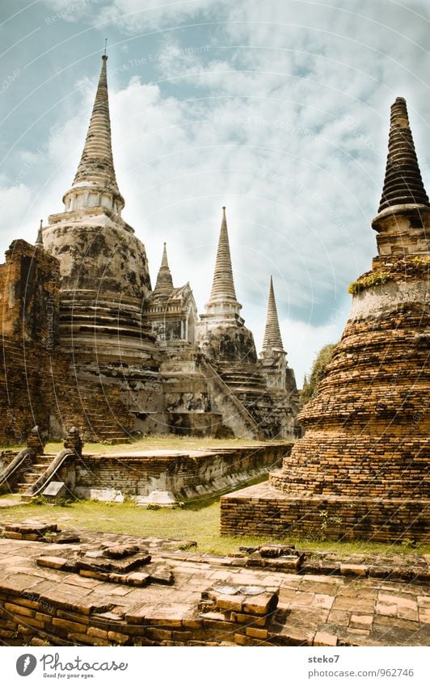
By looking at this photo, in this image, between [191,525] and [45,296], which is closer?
[191,525]

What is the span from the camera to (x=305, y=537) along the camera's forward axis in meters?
7.86

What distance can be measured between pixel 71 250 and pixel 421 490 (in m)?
20.2

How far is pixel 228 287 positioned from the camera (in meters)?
34.4

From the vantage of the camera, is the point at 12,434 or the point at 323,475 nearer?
the point at 323,475

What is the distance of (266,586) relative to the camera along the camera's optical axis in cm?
468

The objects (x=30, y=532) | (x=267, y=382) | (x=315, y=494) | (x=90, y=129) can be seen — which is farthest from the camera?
(x=267, y=382)

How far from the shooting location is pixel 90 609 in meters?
4.18

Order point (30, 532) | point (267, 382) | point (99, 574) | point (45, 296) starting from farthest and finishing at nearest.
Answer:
point (267, 382)
point (45, 296)
point (30, 532)
point (99, 574)

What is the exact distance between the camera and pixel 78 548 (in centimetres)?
637

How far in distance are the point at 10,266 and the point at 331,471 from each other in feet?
45.4

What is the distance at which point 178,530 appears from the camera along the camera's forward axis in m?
8.91

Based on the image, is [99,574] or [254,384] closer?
[99,574]

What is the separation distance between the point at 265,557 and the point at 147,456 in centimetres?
586

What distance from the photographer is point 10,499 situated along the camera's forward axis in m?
10.7

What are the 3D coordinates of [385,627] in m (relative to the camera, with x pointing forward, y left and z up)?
(4.16, -1.47, -2.44)

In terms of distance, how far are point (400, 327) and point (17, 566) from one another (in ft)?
25.2

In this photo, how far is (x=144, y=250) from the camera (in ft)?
87.4

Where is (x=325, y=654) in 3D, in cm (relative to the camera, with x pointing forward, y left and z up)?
(372, -85, -239)

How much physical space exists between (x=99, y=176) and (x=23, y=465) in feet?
62.7

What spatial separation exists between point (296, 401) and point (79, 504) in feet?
79.8

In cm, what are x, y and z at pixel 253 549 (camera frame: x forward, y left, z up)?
(703, -56, -300)

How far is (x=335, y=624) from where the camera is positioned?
419cm
